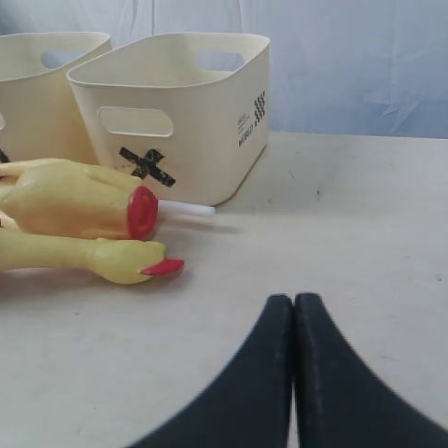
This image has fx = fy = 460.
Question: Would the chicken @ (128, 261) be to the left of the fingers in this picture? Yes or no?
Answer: Yes.

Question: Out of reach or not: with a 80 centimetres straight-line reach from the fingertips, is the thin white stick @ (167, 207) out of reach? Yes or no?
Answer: No.

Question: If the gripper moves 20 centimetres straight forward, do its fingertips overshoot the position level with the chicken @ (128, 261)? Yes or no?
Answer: No.

